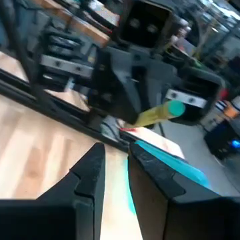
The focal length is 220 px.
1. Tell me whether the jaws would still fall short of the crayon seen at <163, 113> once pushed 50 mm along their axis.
nope
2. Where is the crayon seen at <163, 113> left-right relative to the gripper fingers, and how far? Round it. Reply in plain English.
Lining my fingers up with the crayon seen at <163, 113> takes a sideways move of 3 cm to the right.
